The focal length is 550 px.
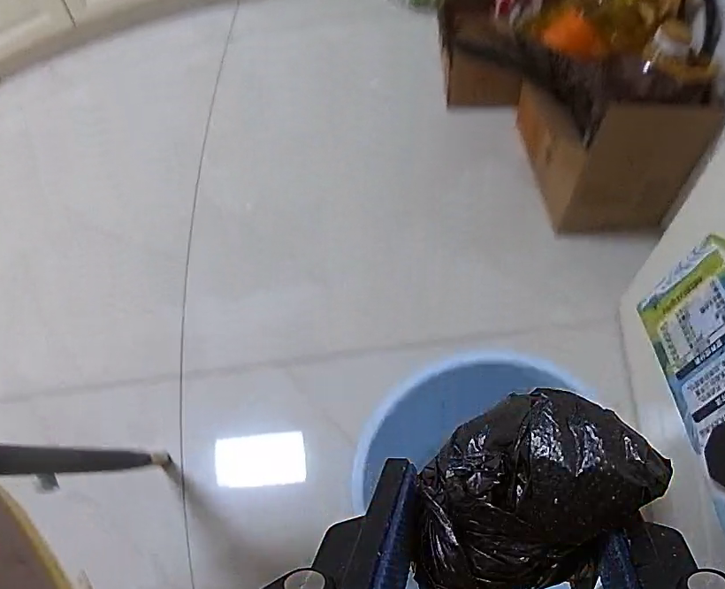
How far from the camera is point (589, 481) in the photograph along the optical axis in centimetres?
8.4

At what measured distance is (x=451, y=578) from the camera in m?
0.098

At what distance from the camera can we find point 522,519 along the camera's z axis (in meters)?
0.089

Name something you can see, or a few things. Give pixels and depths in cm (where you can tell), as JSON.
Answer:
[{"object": "crumpled black plastic bag wad", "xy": [538, 501], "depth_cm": 8.7}, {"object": "open light-blue bin", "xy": [400, 402]}]

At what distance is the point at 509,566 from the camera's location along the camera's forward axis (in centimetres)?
9.2

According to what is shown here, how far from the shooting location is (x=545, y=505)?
8.7 cm
